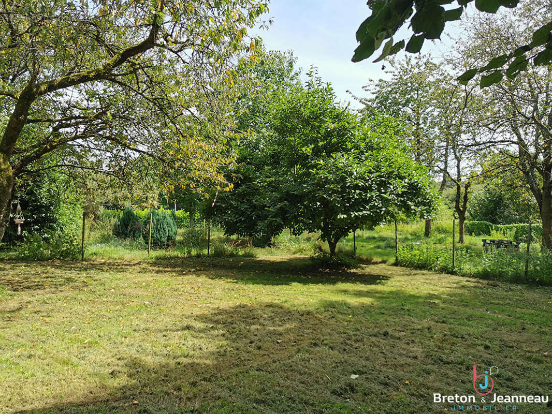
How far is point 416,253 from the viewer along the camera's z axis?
37.2 ft

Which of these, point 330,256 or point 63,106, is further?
point 330,256

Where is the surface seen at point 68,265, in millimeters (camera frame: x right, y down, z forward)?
(-6570, 1841, 10164)

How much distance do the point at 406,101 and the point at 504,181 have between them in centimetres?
1106

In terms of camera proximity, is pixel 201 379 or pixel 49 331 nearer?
pixel 201 379

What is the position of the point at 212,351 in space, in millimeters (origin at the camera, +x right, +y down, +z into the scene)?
(-758, 1730, 3846)

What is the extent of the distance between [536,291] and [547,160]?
4763 mm

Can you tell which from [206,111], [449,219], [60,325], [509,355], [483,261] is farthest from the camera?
[449,219]

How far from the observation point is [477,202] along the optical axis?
101 feet

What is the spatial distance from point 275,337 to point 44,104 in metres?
7.03

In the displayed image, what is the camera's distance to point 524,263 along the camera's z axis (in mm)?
9023

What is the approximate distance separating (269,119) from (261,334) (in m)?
10.0

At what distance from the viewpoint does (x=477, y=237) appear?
71.2 feet

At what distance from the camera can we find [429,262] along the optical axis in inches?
430

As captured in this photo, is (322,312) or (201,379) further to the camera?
(322,312)

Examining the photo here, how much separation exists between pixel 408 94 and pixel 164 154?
63.4 ft

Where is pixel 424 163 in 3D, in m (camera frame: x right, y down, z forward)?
(5.77, -1.68, 12.50)

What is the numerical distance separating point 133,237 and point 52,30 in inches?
510

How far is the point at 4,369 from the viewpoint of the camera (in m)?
3.24

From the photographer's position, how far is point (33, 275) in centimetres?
838

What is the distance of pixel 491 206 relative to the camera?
1145 inches

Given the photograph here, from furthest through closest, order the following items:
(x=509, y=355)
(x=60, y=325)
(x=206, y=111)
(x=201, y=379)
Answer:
1. (x=206, y=111)
2. (x=60, y=325)
3. (x=509, y=355)
4. (x=201, y=379)

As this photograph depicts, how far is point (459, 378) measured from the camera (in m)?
3.22
